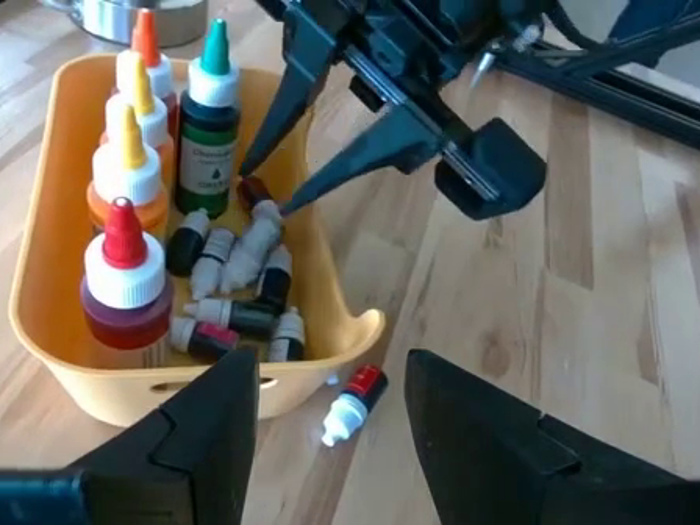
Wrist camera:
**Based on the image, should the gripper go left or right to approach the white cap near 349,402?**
right

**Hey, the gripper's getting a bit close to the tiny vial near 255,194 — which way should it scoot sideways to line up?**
left

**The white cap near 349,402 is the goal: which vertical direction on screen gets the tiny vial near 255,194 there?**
down

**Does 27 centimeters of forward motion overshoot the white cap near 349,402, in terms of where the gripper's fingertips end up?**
yes

